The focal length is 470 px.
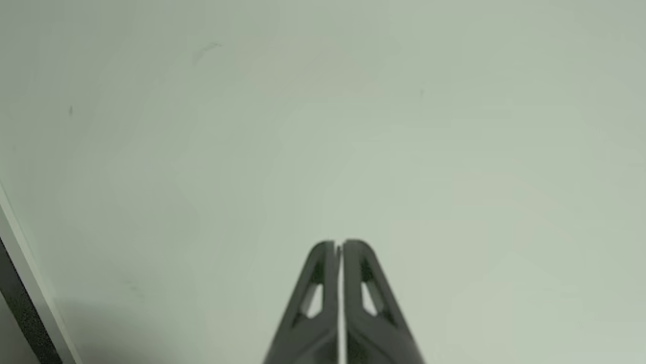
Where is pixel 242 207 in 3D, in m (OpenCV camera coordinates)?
(-0.111, 0.036, 0.645)

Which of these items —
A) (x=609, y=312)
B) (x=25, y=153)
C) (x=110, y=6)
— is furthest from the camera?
(x=609, y=312)

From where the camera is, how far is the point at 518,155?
602mm

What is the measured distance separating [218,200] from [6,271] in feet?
1.20

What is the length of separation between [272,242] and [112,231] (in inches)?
9.03

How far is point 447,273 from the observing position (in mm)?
701

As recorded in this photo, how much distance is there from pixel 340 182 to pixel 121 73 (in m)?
0.29

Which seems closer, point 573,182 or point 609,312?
point 573,182

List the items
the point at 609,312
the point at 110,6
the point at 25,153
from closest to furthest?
the point at 110,6
the point at 25,153
the point at 609,312

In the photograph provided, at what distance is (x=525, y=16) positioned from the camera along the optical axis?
51.8 centimetres

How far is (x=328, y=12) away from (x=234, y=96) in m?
0.15

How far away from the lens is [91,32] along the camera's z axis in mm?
530

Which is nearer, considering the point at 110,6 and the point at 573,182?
the point at 110,6

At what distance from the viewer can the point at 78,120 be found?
58.4 cm

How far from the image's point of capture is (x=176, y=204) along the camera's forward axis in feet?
2.12

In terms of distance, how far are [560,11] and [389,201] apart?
297 millimetres

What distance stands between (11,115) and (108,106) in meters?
0.13

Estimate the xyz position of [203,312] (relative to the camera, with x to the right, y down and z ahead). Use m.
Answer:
(-0.195, 0.212, 0.750)

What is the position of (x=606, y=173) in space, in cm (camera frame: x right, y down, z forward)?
(37.4, -1.2, 61.3)

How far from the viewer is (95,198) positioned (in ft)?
2.11

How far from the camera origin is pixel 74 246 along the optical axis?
0.69 meters

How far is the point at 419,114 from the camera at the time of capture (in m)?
0.58

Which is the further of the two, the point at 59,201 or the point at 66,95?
the point at 59,201
